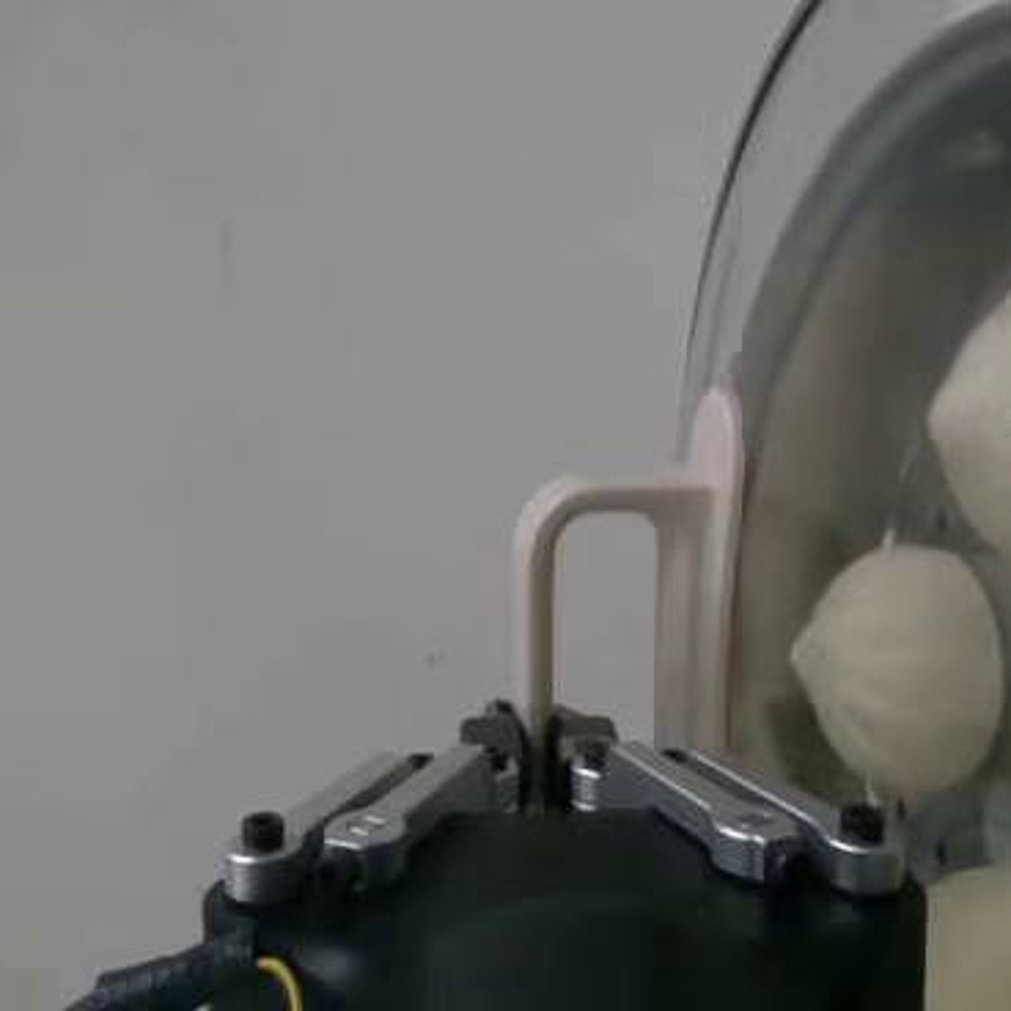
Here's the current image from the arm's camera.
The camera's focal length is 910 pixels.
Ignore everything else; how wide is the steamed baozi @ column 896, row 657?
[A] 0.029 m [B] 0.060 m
B
